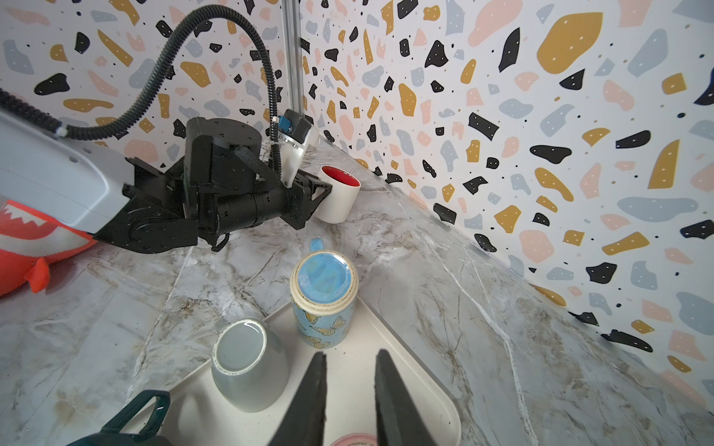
Comparing the spot at (133, 294) with the spot at (315, 150), the object at greater depth is the spot at (315, 150).
The tray @ (386, 336) and the spot at (249, 264) are 25.8 centimeters apart.
Between the tray @ (386, 336) and the spot at (420, 291), the greater distance from the camera belongs to the spot at (420, 291).
The estimated depth of the spot at (570, 357) from the camera is 38.6 centimeters.
